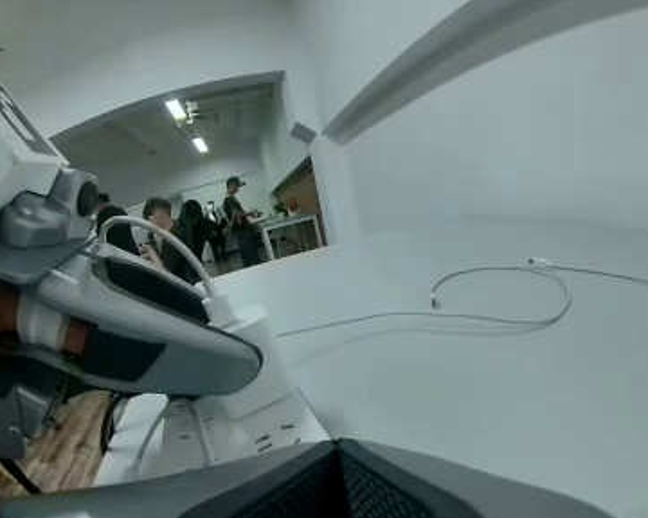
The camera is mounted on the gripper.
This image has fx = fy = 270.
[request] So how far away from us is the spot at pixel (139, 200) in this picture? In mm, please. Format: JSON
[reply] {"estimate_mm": 4766}
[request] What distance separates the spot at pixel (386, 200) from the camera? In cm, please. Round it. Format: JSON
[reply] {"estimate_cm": 196}
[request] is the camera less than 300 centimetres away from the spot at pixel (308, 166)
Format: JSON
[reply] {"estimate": false}
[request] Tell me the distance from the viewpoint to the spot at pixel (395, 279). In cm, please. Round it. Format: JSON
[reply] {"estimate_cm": 42}
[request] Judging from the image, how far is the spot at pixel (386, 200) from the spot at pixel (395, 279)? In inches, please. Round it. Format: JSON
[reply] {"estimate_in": 64}
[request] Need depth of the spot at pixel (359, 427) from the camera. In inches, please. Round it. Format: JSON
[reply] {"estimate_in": 6}
